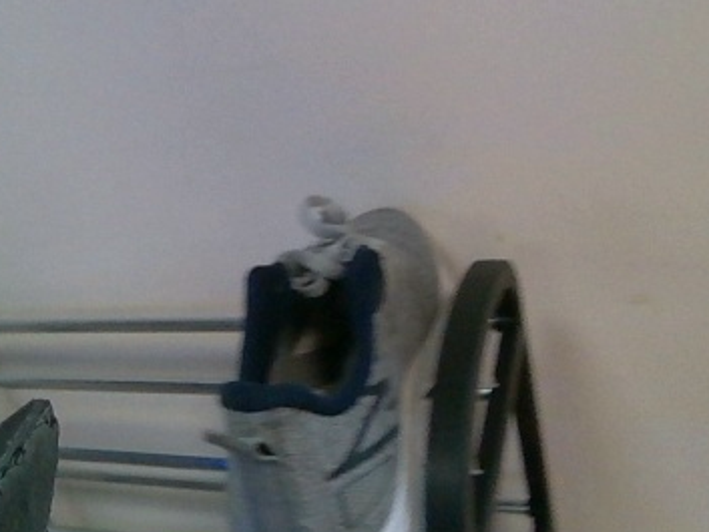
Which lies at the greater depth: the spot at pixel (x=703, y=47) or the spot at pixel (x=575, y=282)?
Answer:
That's the spot at pixel (x=575, y=282).
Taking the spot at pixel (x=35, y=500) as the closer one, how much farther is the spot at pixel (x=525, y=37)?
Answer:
It's 0.333 m farther away.
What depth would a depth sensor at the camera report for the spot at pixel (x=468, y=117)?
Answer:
Roughly 0.454 m.
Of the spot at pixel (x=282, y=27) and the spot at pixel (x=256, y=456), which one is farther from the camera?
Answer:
The spot at pixel (x=282, y=27) is the farther one.
